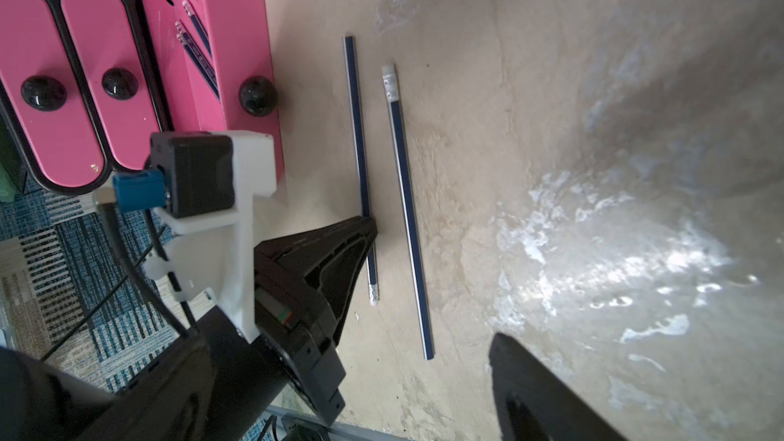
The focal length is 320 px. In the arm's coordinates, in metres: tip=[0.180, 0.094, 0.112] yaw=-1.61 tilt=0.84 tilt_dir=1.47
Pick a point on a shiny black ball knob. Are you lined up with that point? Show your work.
Shiny black ball knob: at (45, 93)
Where the gripper would land if lowered straight down: (504, 226)
Offset right in the picture ≈ -0.355 m
Offset up in the picture ≈ 0.033 m
Picture right, in the arm's axes = (cos(yaw), sin(yaw)) = (cos(-1.61), sin(-1.61)) = (-0.039, -0.999)
Picture up, in the arm's axes = (-sin(yaw), cos(yaw)) = (0.999, -0.039)
Move = offset right × picture right + offset up × picture up = -0.355 × (-0.039, -0.999) + 0.033 × (0.999, -0.039) = (0.047, 0.353) m
Goal = tip + move = (0.180, 0.094) + (0.047, 0.353) = (0.227, 0.447) m
Distance to move = √(0.047² + 0.353²) = 0.356 m
Lined up (within 0.02 m)? 0.356 ≥ 0.02, so no
